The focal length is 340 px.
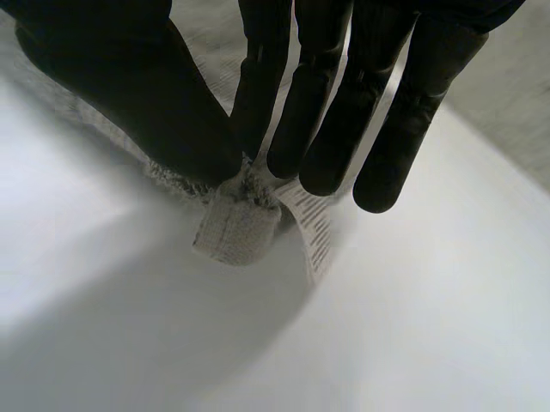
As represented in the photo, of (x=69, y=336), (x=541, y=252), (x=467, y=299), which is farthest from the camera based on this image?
(x=541, y=252)

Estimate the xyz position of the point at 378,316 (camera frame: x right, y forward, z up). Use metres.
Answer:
(0.075, 0.238, -0.080)

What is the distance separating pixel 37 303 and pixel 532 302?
1.398 feet

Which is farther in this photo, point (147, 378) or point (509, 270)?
point (509, 270)

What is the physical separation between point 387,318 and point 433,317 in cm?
5.1

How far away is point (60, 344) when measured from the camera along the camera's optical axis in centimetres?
14.3

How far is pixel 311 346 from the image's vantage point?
0.199 meters

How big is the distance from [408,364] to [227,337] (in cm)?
13.6

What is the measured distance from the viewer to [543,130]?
0.506m

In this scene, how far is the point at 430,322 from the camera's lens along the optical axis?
26.0 centimetres

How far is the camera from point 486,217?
40.4 centimetres

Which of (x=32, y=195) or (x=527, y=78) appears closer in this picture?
(x=32, y=195)

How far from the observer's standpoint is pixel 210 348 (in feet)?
0.556

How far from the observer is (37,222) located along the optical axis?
160 mm

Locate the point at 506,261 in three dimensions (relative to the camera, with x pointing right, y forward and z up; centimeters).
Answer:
(25.8, 36.9, -6.4)

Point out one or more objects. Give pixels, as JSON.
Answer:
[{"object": "white label", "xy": [314, 227]}]

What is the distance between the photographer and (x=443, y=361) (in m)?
0.247

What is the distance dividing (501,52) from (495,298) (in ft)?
1.260
